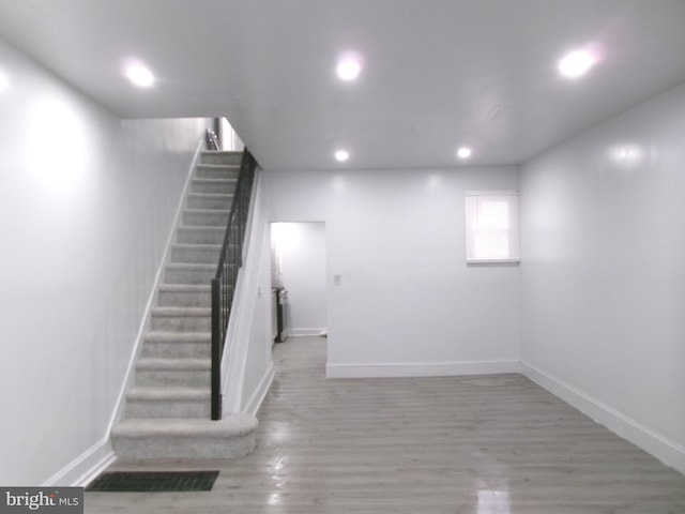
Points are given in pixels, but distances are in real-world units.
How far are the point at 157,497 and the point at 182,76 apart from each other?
2.64m

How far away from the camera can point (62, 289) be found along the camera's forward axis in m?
2.52

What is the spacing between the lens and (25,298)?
2193 mm

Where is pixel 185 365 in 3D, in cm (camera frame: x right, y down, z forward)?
(-133, 92, 344)

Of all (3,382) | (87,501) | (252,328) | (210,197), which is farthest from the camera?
(210,197)

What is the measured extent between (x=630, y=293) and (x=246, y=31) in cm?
334

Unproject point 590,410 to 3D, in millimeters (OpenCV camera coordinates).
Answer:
(2281, 1414, 3723)

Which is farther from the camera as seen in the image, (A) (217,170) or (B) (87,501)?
(A) (217,170)

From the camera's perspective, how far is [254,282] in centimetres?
432

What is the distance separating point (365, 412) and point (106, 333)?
2.39 meters

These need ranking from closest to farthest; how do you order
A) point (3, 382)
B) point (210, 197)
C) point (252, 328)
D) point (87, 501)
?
point (3, 382)
point (87, 501)
point (252, 328)
point (210, 197)

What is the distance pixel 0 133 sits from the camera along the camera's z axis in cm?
207

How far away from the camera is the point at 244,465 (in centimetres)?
294

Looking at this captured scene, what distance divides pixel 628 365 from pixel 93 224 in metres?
4.22

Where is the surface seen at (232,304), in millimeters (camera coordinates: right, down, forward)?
(-979, 425, 3609)

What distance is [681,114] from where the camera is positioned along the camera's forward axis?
9.08ft

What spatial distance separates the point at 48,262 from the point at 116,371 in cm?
117

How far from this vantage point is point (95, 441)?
2871 millimetres

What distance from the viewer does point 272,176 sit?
5262 mm

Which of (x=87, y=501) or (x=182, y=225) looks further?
(x=182, y=225)

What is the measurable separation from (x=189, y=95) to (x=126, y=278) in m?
1.60

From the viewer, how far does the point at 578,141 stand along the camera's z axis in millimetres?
3889

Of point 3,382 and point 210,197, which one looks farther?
point 210,197
